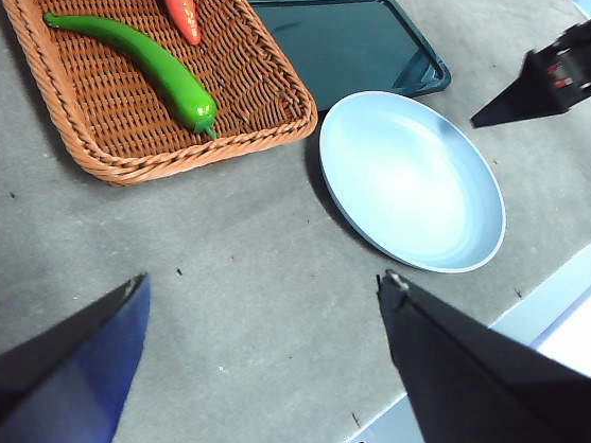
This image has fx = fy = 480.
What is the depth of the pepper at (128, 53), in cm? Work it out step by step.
Physical size: about 14.1 cm
Edge pixels: (77, 15), (216, 118)
Size in pixels = sqrt((216 - 77)^2 + (118 - 15)^2) = 173 px
Distance = focal length * physical size / size in pixels = 480 * 14.1 / 173 = 39.1 cm
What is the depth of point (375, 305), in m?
0.382
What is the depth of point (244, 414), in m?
0.305
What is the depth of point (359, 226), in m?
0.396
